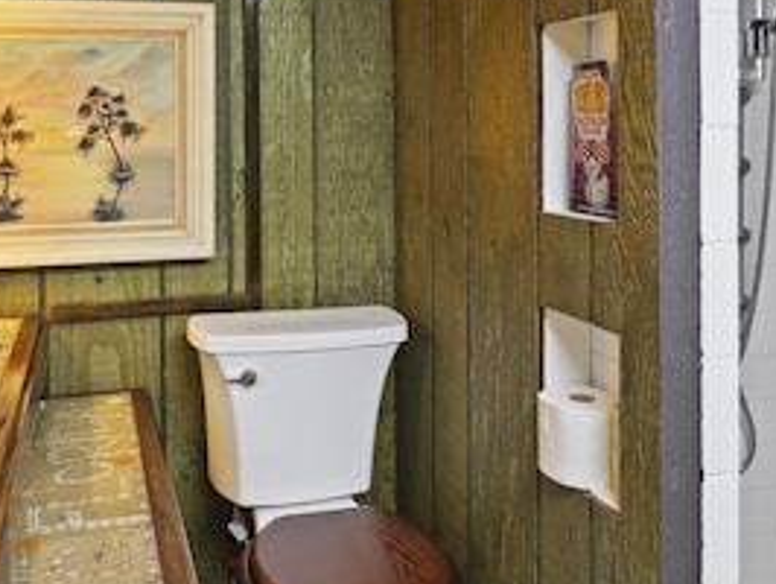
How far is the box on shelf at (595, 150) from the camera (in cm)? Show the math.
Edge pixels: (590, 61), (593, 217)
Real size ≈ 26.5 cm
Size in the image = √((593 - 590)² + (217 - 61)²) = 156 px
Focal length ≈ 900 px
Depth = focal length · real size / size in the image = 900 · 26.5 / 156 = 152.9 cm
